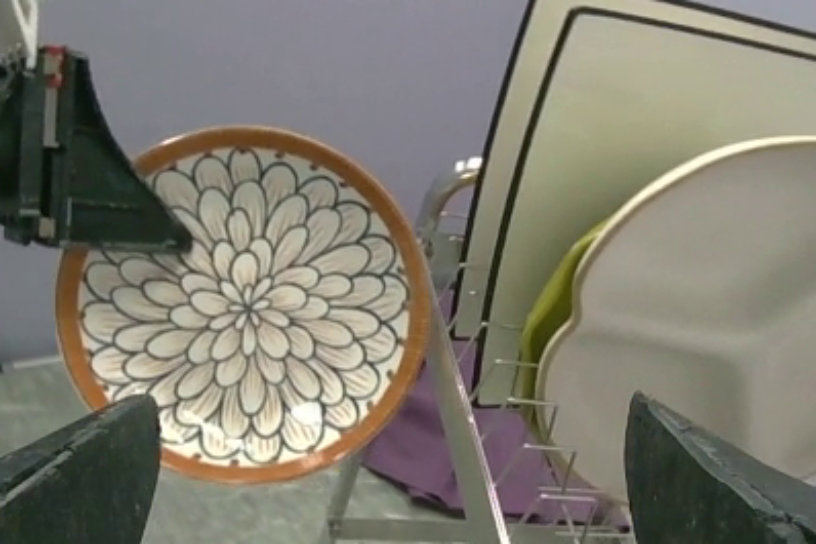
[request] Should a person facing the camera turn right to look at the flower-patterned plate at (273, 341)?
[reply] yes
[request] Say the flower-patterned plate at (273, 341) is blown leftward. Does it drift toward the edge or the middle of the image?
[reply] the edge
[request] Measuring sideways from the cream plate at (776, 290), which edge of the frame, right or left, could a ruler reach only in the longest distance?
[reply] left
